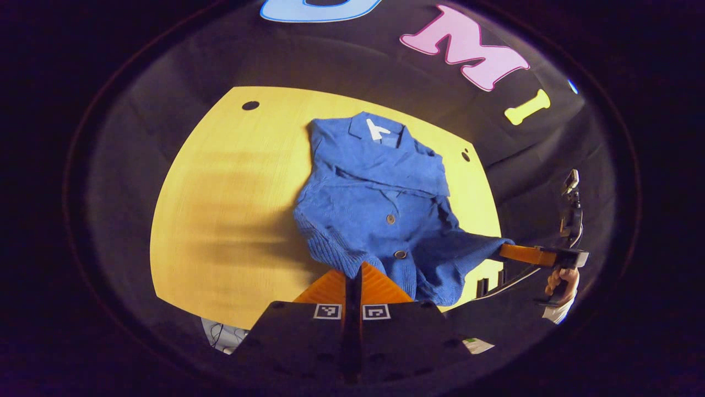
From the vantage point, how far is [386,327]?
56 millimetres

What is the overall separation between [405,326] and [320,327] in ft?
0.118

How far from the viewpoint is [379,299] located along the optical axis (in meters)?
0.083

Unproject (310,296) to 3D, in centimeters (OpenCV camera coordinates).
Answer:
(-2.5, 6.1, 8.7)

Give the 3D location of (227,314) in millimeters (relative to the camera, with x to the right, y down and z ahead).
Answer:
(-237, 237, 200)

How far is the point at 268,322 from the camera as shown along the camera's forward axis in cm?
5.4

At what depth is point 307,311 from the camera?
2.63 inches

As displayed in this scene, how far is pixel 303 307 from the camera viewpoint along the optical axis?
70 millimetres

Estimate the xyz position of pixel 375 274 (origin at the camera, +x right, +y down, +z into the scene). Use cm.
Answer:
(1.6, 5.7, 11.5)

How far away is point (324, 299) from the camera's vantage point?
8.4cm

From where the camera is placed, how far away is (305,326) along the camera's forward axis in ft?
0.184

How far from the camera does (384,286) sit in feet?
0.320

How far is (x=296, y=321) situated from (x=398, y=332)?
44 mm

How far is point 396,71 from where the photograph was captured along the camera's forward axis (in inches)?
12.51
